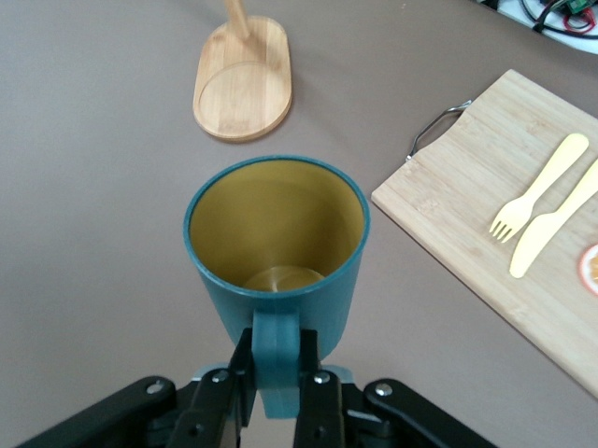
**Question:** Packing a shelf left to right in the order shown in the photo, does the cup go in after or before the handle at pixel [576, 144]?
**Answer:** Before

**Question:** Scanning upward from the bottom edge of the image, which of the handle or the cup do you hit last?
**Answer:** The handle

**Question:** Which wording, closer to or farther from, turns 'the cup is ___ the lens than the handle' into an incorrect statement?
**Answer:** Farther from

**Question:** Coming at the cup from the same side as the handle: is that the right or left in the camera image?
**Answer:** Right

**Question:** Tearing strips off a print of this image starting at its bottom, which of the handle or the cup is torn away first?
**Answer:** The cup

**Question:** If the two were slid sideways, each keeping its distance from the camera, until they overlapped in the picture, which of the cup or the handle would be on top?
**Answer:** The cup

